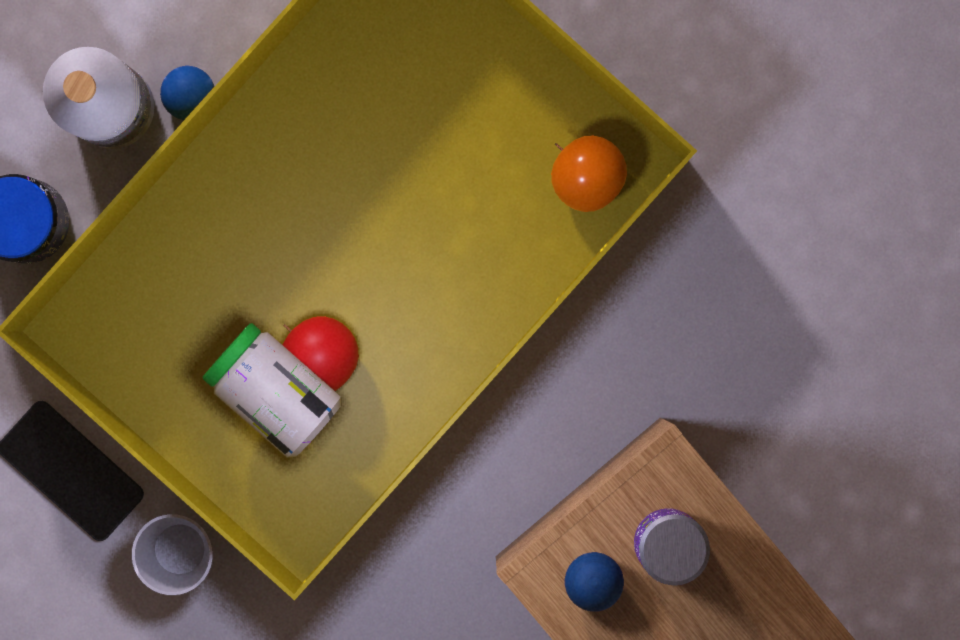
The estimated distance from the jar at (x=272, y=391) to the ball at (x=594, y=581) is 0.41 meters.
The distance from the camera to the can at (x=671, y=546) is 3.34 meters.
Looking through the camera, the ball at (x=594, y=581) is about 3.40 meters away.
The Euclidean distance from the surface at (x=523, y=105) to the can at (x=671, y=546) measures 0.61 meters.
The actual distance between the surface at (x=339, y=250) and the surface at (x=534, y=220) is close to 0.21 meters.
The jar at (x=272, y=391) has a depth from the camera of 3.59 meters.
